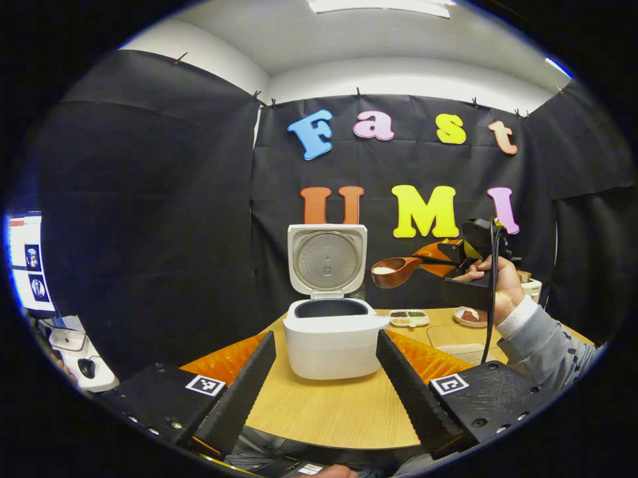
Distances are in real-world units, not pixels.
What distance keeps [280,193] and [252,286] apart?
1.826 ft

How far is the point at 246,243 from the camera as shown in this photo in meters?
1.006

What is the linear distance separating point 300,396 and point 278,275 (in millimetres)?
753

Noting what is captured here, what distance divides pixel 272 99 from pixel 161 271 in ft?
4.145

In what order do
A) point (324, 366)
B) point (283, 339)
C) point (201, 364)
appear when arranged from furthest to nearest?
point (283, 339) > point (324, 366) > point (201, 364)

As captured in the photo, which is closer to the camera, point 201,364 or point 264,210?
point 201,364

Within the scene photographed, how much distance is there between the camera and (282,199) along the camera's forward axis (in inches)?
41.23

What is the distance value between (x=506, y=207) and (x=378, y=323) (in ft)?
3.195

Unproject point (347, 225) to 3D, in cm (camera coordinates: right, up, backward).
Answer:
(8.1, 4.4, -59.0)

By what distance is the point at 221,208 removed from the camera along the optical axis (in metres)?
0.878

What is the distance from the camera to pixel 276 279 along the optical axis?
1.043m

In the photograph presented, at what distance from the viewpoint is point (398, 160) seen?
0.940 meters

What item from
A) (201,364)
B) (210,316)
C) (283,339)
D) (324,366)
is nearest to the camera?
(201,364)

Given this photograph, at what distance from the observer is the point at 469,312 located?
0.635m

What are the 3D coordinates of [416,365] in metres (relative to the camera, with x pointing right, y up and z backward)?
(0.052, -0.079, -0.087)

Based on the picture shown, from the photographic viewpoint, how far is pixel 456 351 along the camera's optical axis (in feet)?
1.338

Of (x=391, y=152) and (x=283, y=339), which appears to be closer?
(x=283, y=339)

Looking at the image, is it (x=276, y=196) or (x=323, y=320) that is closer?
(x=323, y=320)

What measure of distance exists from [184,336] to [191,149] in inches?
34.47

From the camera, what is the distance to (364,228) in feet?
1.938

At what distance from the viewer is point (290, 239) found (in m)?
0.587

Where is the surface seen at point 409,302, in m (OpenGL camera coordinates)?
(0.431, -0.347, -0.909)

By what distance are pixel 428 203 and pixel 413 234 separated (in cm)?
18.7
